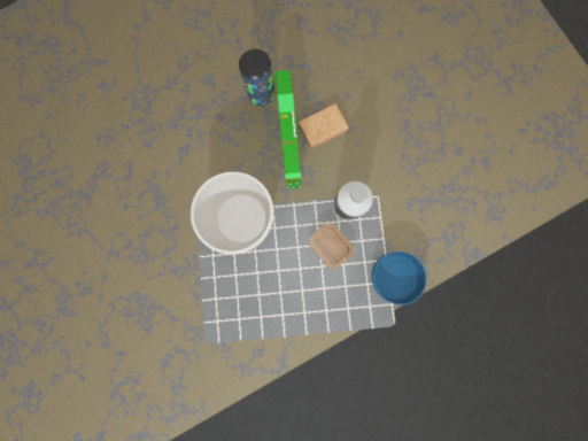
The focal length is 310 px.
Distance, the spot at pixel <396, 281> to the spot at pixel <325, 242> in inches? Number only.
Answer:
7.0
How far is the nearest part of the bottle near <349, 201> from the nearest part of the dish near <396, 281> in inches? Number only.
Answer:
3.9
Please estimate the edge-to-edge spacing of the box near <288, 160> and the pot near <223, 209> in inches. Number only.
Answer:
1.7
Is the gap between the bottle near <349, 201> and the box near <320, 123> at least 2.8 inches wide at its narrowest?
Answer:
yes
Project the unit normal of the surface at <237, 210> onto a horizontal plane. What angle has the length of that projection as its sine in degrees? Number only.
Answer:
0
